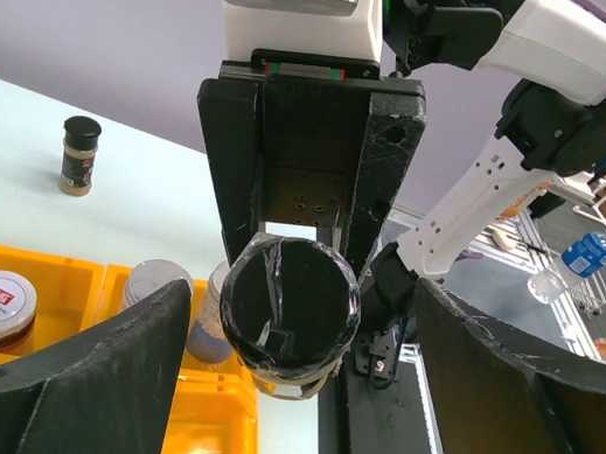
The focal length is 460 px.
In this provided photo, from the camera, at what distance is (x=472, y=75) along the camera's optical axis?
765mm

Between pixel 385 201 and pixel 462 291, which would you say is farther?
pixel 462 291

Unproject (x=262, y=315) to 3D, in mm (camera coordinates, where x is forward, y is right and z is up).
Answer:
(133, -12, -26)

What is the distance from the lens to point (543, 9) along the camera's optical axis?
292 mm

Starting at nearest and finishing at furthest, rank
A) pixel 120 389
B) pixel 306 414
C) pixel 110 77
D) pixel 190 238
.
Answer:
1. pixel 120 389
2. pixel 306 414
3. pixel 190 238
4. pixel 110 77

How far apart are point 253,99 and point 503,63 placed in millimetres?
223

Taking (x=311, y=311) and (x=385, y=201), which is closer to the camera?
(x=311, y=311)

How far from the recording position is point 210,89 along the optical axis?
0.557 ft

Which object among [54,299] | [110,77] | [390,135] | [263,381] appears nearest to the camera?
[263,381]

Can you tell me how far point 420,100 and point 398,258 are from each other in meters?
0.436

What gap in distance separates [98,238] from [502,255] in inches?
32.26

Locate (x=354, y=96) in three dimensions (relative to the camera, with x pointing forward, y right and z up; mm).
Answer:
(175, 20, 50)

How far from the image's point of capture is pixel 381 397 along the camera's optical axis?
602 millimetres

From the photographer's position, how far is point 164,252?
0.616m

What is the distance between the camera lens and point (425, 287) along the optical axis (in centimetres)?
13.6

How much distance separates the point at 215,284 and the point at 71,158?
288mm

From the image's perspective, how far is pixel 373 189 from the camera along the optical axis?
0.616 ft

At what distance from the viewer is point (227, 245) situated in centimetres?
20.3

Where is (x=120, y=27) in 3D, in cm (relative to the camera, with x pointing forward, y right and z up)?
(69.9, -27.8, 30.4)

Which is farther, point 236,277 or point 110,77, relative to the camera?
point 110,77

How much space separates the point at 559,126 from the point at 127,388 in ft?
1.448

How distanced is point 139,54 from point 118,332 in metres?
0.727

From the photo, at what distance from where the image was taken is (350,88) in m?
0.173
